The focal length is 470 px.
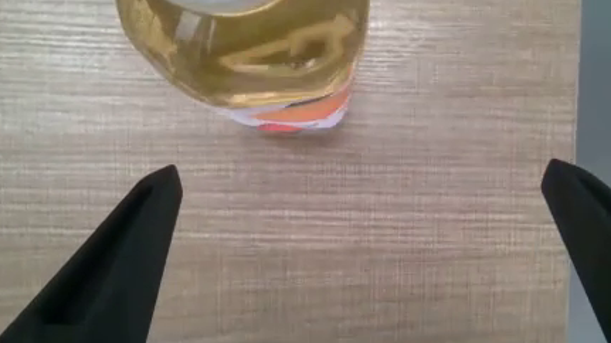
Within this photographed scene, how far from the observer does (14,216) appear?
0.777 feet

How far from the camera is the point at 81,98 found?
237 mm

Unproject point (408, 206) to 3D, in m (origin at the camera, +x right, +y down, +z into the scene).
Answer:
(0.053, 0.018, 0.233)

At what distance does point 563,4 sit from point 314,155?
147 millimetres

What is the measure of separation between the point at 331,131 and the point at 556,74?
11.8 centimetres

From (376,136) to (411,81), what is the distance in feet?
0.108

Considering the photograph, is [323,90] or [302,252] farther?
[302,252]

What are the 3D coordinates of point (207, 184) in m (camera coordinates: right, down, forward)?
(-0.049, 0.007, 0.235)

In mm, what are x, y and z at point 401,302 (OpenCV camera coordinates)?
(50, 68, 233)

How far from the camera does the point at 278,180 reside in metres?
0.235

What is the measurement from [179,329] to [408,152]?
0.148 meters

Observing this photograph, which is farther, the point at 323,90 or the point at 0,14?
the point at 0,14

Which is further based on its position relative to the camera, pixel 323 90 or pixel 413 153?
pixel 413 153

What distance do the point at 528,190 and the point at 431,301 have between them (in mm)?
76

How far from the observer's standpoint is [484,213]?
0.234 metres

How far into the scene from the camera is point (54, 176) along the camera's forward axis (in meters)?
0.237

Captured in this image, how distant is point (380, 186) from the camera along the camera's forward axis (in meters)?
0.234

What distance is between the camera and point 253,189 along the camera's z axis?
0.770 feet

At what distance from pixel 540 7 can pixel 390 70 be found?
82 mm

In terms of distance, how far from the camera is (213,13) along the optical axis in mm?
98

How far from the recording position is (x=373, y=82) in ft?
0.770
